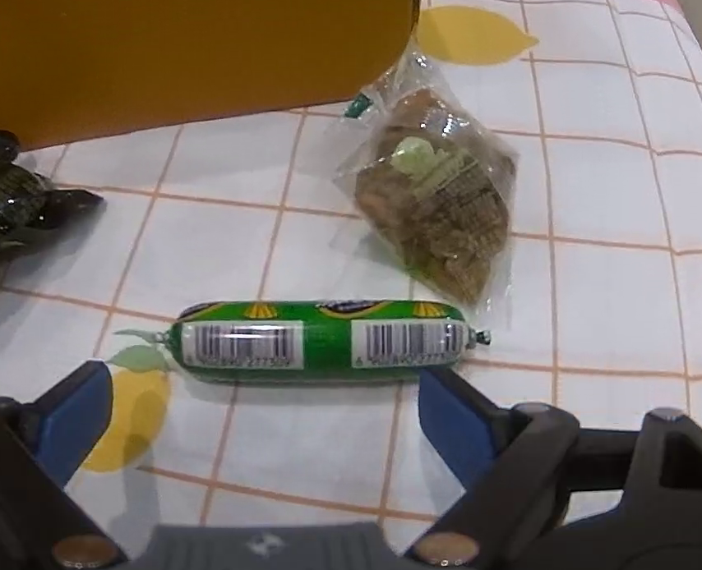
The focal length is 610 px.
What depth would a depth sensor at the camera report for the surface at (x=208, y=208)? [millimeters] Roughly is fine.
214 mm
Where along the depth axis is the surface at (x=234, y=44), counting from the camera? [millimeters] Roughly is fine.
204 mm
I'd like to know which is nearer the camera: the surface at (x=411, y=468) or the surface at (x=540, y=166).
the surface at (x=411, y=468)
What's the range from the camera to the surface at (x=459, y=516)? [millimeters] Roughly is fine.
69 mm
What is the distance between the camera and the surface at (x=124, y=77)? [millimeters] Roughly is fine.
206 mm
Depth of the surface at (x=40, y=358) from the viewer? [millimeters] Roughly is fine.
182 mm
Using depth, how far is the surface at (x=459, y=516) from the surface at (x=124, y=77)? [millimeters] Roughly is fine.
196 mm
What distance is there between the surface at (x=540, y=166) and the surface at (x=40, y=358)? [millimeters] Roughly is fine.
190 mm
